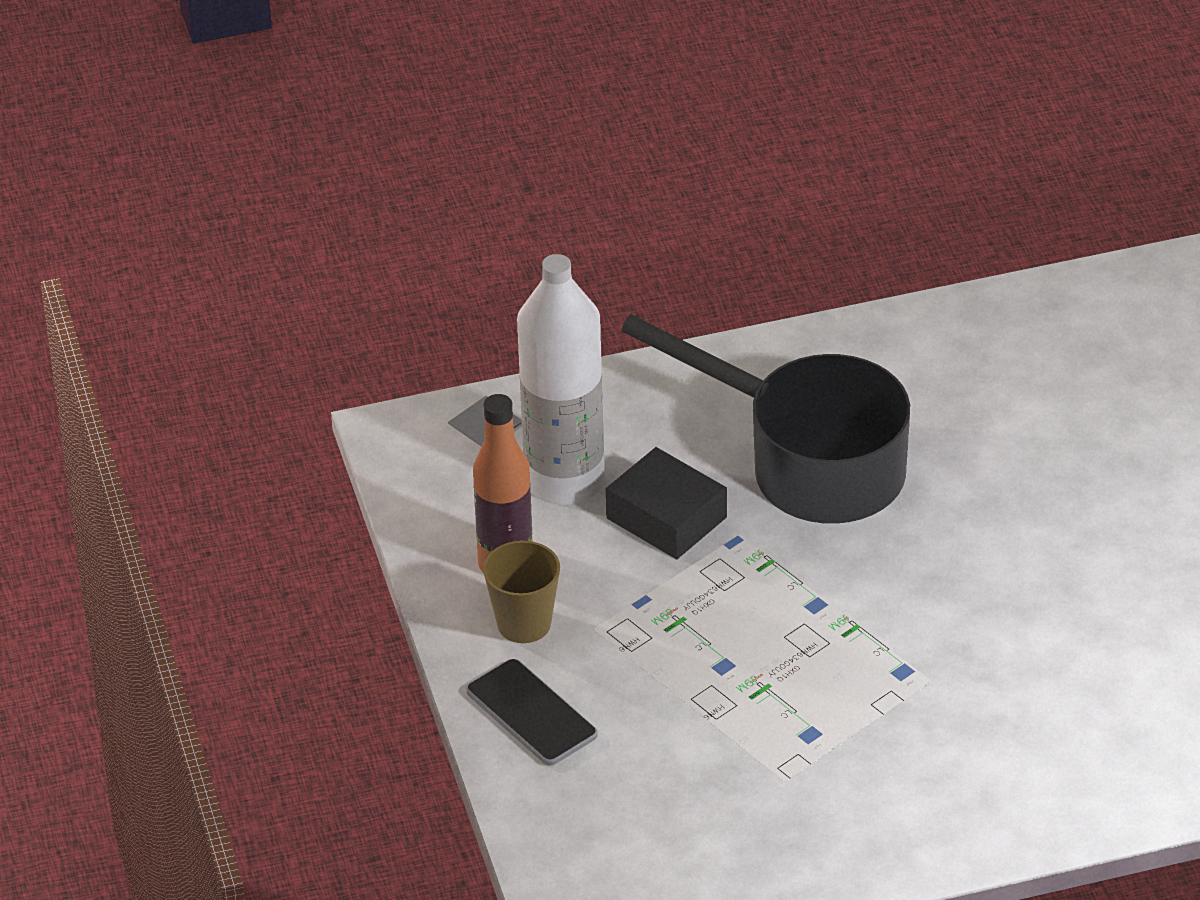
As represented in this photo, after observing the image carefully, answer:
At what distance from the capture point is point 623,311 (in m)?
6.566

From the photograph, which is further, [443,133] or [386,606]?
[443,133]

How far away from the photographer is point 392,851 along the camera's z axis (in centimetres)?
589.3

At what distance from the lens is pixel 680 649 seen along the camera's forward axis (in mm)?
5277

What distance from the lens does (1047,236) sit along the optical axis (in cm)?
665.4

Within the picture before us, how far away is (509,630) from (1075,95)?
6.163 ft

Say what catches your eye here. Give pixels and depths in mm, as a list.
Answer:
- pot [814, 428]: 5511 mm
- bottle [561, 388]: 5319 mm

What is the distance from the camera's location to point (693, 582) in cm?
534.9

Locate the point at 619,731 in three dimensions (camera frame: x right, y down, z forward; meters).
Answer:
(0.020, 0.292, 5.195)

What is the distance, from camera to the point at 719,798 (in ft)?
16.811

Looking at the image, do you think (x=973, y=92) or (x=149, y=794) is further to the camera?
(x=973, y=92)

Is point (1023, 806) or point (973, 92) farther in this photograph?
point (973, 92)

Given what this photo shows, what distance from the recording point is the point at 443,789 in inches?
234.73

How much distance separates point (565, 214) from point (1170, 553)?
155.5 centimetres

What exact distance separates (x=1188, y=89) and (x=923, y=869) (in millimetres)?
2092

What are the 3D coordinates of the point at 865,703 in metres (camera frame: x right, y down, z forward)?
(0.276, 0.264, 5.215)

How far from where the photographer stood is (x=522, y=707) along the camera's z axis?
5.211m

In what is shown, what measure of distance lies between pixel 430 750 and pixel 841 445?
0.788m
